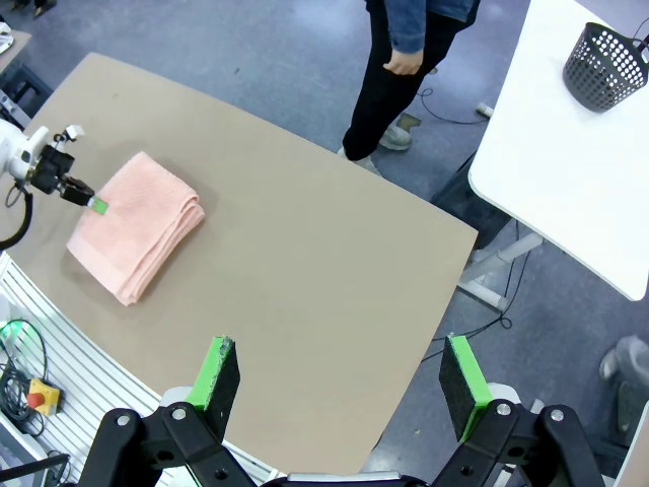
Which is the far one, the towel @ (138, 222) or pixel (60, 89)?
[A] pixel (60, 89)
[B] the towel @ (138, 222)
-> [A]
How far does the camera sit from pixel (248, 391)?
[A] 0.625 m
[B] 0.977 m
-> [A]
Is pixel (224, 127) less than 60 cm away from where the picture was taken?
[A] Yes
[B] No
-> [B]
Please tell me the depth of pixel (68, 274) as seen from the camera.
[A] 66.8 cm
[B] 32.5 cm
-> [A]
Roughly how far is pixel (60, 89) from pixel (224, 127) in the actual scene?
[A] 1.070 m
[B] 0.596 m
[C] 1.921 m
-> [B]
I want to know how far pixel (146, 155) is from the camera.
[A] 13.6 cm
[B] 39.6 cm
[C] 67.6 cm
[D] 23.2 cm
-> [C]
